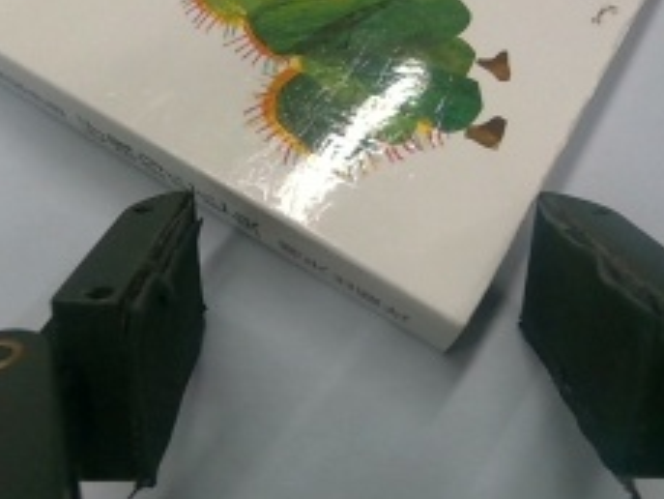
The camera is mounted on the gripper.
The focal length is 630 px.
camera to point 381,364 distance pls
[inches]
~4.1 inches
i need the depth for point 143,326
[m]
~0.069 meters
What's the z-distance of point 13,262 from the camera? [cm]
~11.0 centimeters
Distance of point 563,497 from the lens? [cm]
~9.8 centimeters
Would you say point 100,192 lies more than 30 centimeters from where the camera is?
no
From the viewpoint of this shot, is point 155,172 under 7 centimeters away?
no
